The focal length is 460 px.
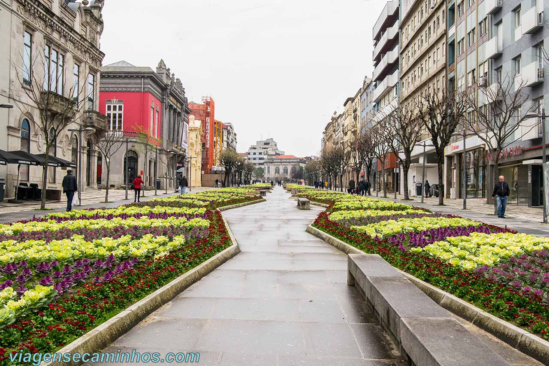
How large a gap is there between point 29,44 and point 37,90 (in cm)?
289

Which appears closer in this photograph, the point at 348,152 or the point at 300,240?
the point at 300,240

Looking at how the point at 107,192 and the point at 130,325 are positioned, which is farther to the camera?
the point at 107,192

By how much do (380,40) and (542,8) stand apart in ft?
142

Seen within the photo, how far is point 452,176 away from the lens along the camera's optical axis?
137 ft

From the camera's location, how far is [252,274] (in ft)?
25.9

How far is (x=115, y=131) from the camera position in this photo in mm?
46812

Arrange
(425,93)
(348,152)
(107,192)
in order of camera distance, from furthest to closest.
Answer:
(348,152) → (425,93) → (107,192)

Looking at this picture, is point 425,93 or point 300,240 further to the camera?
point 425,93

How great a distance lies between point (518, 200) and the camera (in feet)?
96.6

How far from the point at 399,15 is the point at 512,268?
58782 mm

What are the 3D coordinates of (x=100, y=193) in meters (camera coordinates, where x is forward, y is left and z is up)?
(39.56, 14.97, -0.89)

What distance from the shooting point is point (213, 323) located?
514 cm

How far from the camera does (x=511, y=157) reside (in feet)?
101

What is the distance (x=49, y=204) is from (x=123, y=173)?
3006cm

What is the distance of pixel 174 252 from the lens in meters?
7.84

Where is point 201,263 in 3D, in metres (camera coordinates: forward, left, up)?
(7.93, 1.26, -1.38)

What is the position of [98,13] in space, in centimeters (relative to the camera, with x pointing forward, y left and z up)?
(4138, 1581, 1525)

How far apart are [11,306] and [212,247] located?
5.29 m

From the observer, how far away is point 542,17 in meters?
25.9

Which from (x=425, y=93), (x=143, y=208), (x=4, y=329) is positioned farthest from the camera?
(x=425, y=93)

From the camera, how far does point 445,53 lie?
42.3m

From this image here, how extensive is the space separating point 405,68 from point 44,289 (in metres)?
57.2
